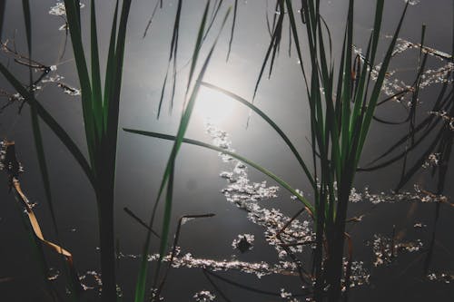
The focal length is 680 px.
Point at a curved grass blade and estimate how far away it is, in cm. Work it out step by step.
Position in the image: (233, 155)
Endpoints: (124, 128), (313, 208)
Span in the image = √((313 - 124)² + (208 - 128)²) = 205 px
True span ≈ 51.9 cm
Depth = focal length · true span / span in the image = 680 · 51.9 / 205 = 172.2 cm
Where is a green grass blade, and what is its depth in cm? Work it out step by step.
Position in the image: (172, 167)
Endpoints: (139, 297), (229, 9)
Span in the image = √((229 - 139)² + (297 - 9)²) = 302 px
True span ≈ 57.6 cm
Depth = focal length · true span / span in the image = 680 · 57.6 / 302 = 129.7 cm
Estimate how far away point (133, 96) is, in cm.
240.1
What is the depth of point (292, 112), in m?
2.322
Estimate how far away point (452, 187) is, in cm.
201.6
